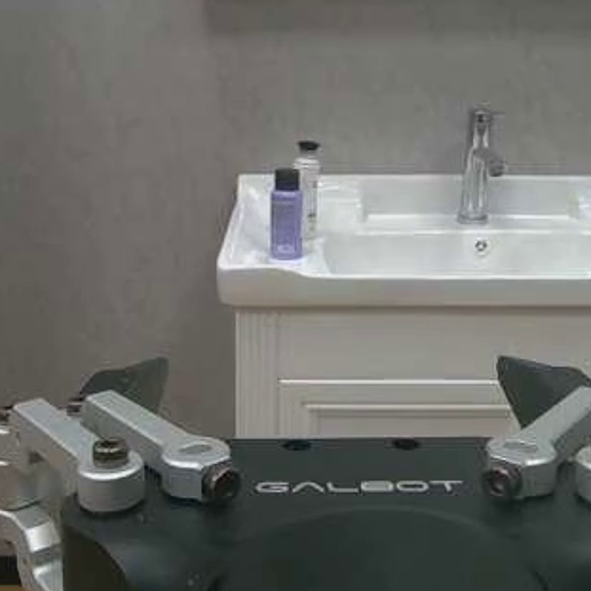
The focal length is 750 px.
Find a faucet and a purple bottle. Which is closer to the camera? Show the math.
Faucet: at (485, 164), depth ≈ 121.9 cm
Purple bottle: at (285, 196), depth ≈ 100.1 cm
Compare the depths: 100.1 < 121.9
Answer: purple bottle
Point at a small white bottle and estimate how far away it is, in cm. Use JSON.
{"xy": [306, 164], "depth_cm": 110.2}
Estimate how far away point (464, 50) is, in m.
1.267
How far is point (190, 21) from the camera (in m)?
1.251
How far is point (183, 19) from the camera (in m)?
1.250
